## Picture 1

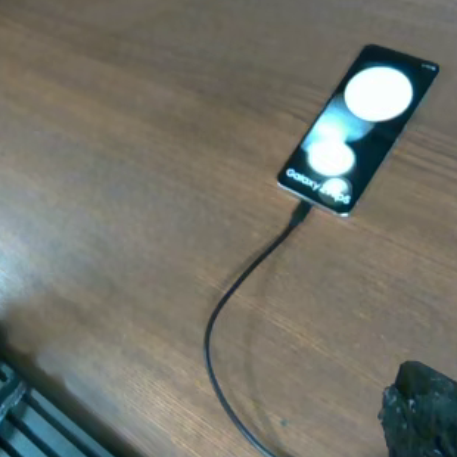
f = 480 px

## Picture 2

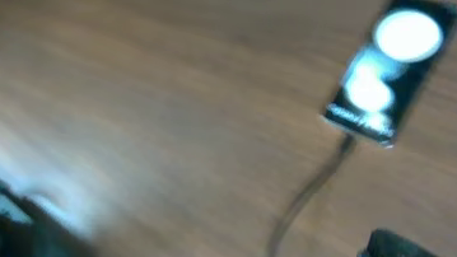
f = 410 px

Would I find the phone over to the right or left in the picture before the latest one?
right
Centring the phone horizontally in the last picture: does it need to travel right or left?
left
